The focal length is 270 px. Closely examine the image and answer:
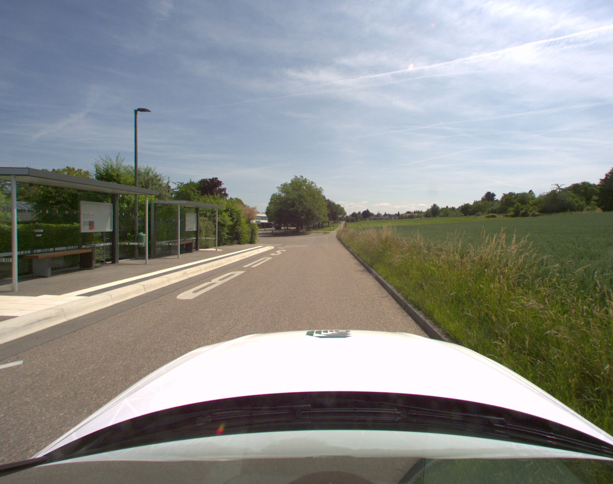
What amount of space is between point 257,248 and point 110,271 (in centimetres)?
1030

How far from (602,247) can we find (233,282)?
8553 millimetres

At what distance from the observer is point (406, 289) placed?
5.50 metres

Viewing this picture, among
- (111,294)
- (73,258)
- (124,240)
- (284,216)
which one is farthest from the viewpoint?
(284,216)

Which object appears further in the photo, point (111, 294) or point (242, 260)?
point (242, 260)

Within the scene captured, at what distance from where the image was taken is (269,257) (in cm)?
1484

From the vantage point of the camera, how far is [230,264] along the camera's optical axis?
12148 mm

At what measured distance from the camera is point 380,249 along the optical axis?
8957 millimetres

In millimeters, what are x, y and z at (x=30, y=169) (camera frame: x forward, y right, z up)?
(5904, -5663, 1498)

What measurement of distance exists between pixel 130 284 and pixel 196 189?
205ft

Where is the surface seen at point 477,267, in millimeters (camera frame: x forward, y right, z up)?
(3841, 2525, -372)

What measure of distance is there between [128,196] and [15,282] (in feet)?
19.0

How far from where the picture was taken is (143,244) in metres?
10.2

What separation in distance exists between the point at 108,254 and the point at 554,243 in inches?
582

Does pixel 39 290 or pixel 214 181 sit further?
pixel 214 181

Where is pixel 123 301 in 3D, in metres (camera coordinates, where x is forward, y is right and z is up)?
(6.10, -3.86, -1.23)

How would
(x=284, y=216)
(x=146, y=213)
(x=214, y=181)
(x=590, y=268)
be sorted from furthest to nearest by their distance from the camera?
1. (x=284, y=216)
2. (x=214, y=181)
3. (x=146, y=213)
4. (x=590, y=268)

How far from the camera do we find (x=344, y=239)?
25598 millimetres

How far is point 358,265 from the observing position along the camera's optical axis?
1101 centimetres

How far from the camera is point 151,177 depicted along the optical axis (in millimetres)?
13146

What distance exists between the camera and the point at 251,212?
93.2 ft

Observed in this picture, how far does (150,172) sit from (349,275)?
11.7 m

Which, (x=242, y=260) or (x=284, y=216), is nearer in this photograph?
(x=242, y=260)
